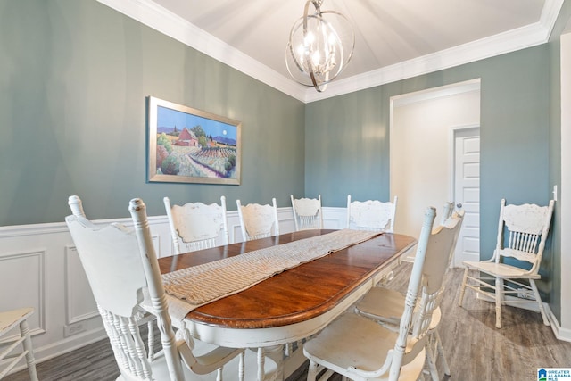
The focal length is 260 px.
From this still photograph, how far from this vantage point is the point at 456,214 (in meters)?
1.15

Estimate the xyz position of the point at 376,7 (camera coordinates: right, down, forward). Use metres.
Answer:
(0.80, -1.62, 2.33)

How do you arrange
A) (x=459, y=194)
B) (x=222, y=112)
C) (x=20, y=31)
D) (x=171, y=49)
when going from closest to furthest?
(x=20, y=31)
(x=171, y=49)
(x=222, y=112)
(x=459, y=194)

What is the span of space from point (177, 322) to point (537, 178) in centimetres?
338

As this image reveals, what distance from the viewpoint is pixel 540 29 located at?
257 centimetres

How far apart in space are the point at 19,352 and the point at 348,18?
11.8 feet

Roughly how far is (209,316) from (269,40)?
2.91 meters

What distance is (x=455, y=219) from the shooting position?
1092 millimetres

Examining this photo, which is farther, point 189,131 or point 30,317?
point 189,131

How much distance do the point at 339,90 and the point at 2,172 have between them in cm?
370

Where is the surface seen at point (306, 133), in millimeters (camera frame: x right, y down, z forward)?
(343, -935, 4305)

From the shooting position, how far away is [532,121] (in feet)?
8.68

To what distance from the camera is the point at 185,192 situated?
103 inches

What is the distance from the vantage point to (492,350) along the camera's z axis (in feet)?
6.12

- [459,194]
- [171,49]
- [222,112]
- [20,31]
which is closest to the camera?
[20,31]

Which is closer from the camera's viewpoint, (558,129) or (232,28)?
(558,129)

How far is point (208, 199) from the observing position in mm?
2848

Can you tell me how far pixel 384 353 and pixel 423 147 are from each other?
4.08m

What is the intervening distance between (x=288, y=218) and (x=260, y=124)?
1393 millimetres

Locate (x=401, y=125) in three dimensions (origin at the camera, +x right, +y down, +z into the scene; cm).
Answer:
(204, -115, 464)

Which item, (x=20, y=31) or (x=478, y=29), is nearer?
(x=20, y=31)

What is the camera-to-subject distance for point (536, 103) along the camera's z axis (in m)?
2.62

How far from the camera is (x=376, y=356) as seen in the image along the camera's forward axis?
106cm
